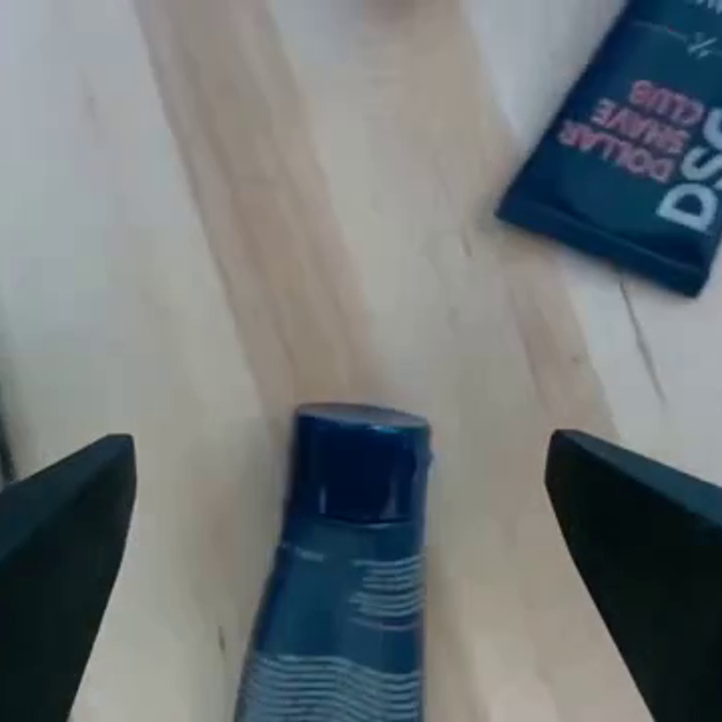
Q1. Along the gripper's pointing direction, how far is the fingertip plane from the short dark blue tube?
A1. 0.6cm

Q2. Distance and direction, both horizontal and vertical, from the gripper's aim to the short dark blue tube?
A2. 0.3cm left, then 2.0cm down

